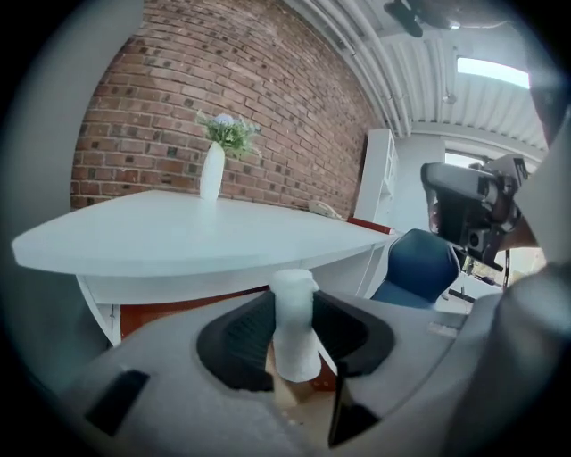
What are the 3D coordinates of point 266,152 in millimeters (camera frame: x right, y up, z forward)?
(-129, 429, 702)

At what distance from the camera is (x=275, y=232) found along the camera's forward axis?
0.27m

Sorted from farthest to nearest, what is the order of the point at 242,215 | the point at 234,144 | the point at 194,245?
the point at 234,144 → the point at 242,215 → the point at 194,245

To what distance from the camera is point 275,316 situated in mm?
104

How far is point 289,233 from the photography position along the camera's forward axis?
28.8 cm

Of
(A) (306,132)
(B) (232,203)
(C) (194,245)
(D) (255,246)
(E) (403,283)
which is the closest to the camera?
(C) (194,245)

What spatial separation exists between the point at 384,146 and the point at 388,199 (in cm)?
84.8

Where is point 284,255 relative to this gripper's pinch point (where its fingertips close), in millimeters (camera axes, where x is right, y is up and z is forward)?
(-15, 13, 80)

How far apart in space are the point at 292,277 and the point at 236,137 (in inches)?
18.48

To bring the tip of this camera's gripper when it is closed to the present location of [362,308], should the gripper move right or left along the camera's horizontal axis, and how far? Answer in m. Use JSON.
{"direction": "right", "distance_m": 0.040}

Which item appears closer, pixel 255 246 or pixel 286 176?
pixel 255 246

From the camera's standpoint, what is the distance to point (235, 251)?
0.512ft

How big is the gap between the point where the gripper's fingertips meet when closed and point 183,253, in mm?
123

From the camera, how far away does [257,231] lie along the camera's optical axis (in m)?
0.25

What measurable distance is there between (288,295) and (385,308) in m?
0.07

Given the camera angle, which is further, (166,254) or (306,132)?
(306,132)

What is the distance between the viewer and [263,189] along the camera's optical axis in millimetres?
764

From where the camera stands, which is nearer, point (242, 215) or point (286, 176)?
point (242, 215)

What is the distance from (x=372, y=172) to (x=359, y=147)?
1.131 ft

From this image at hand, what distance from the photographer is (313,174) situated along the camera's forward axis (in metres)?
1.00

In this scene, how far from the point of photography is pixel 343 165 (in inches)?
48.38

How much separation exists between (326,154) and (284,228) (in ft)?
3.23

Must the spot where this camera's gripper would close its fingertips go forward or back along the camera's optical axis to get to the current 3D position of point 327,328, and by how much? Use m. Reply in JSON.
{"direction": "back", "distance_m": 0.023}

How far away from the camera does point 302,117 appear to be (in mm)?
772

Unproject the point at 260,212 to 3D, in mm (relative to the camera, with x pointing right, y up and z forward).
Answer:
(-97, 50, 443)

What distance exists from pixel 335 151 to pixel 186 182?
116.3 centimetres

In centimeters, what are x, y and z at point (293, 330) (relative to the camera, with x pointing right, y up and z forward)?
(0.4, -9.1, 10.2)
